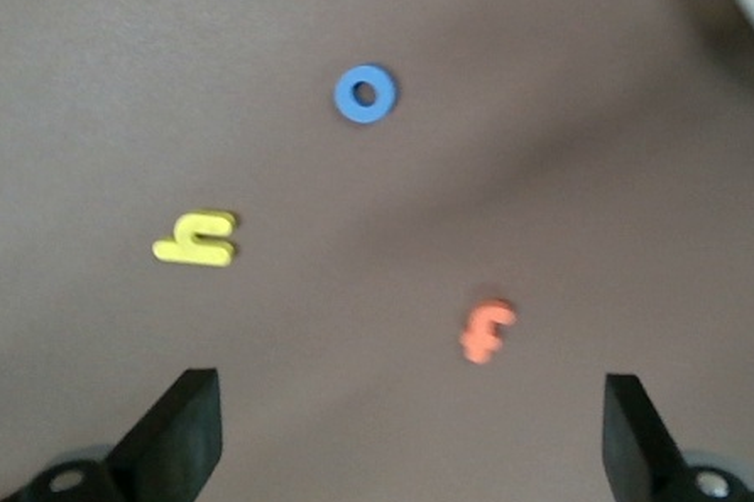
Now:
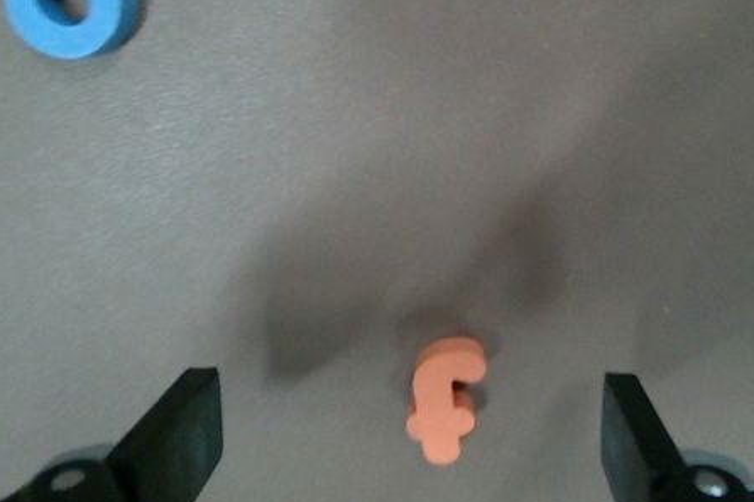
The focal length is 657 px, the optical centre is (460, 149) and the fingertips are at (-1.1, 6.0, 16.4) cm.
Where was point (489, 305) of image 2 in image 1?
[520, 288]
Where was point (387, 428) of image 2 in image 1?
[448, 338]
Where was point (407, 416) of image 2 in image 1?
[459, 332]
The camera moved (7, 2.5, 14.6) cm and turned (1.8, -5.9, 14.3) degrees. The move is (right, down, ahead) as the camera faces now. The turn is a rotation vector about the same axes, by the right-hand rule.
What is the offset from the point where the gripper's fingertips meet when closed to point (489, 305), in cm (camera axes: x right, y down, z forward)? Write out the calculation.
Same point in image 1: (520, 288)
Lens distortion: small
With the camera's turn undone = (520, 288) rotated by (-1.8, 5.9, -14.3) degrees = (625, 284)
Shift in x = 625 - 489 = 136 px
Pixels from centre = 625 - 460 = 165 px
Depth = (focal length * move right - pixels from centre * move ahead) / shift = (657 * 7 - 165 * 14.6) / 136 = (4599 - 2409) / 136 = 2190 / 136 = 16.1 cm
Right of the camera = (x - centre x) * depth / focal length = (489 - 460) * 16.1 / 657 = 0.7 cm
Down from the camera = (y - centre y) * depth / focal length = (305 - 149) * 16.1 / 657 = 3.8 cm
Offset = (right, down, depth) - fingertips = (0.7, 3.8, 16.1) - (-1.1, 6.0, 16.4) = (1.8, -2.2, -0.3) cm
Would the fingertips close on that exact spot? no
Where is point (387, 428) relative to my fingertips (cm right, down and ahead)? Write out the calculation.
Same point in image 1: (448, 338)
Lens distortion: small
With the camera's turn undone = (448, 338) rotated by (-1.8, 5.9, -14.3) degrees = (566, 350)
Shift in x = 566 - 387 = 179 px
Pixels from centre = 566 - 460 = 106 px
Depth = (focal length * move right - pixels from centre * move ahead) / shift = (657 * 7 - 106 * 14.6) / 179 = (4599 - 1547.6) / 179 = 3051.4 / 179 = 17.0 cm
Right of the camera = (x - centre x) * depth / focal length = (387 - 460) * 17.0 / 657 = -1.9 cm
Down from the camera = (y - centre y) * depth / focal length = (428 - 149) * 17.0 / 657 = 7.2 cm
Offset = (right, down, depth) - fingertips = (-1.9, 7.2, 17.0) - (-1.1, 6.0, 16.4) = (-0.8, 1.2, 0.6) cm
Would the fingertips close on that exact spot? maybe
